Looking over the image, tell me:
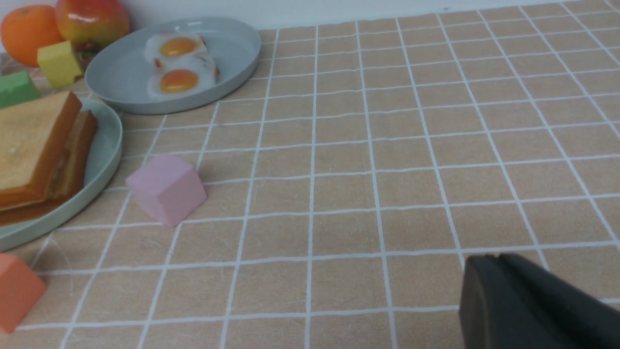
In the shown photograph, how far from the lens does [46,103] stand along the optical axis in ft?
1.20

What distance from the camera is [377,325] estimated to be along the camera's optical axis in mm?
250

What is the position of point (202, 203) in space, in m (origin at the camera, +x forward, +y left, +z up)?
(0.337, 0.090, -0.016)

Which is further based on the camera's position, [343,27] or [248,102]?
[343,27]

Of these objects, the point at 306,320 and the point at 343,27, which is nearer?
the point at 306,320

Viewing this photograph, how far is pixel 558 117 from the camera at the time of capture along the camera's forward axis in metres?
0.37

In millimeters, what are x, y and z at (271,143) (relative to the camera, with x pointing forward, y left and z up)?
(384, 41, 34)

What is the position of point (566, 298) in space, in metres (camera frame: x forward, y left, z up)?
(0.088, -0.049, -0.023)

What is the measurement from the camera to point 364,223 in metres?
0.30

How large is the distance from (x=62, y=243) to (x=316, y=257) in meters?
0.19

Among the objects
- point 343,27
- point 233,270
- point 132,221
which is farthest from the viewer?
point 343,27

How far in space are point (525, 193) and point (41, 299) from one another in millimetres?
334

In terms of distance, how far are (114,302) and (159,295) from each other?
0.093ft

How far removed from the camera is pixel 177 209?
0.32 meters

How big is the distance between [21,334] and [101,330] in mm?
52

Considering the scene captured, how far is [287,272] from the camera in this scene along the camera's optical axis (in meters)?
0.28

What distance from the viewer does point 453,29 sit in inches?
19.82

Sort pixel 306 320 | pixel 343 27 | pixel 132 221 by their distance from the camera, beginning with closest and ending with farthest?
pixel 306 320, pixel 132 221, pixel 343 27

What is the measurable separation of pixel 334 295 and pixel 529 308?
0.19 meters

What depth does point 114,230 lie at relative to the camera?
0.33 m

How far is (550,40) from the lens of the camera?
0.47 meters

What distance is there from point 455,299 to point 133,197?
0.25 meters

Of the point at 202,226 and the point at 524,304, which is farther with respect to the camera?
the point at 202,226
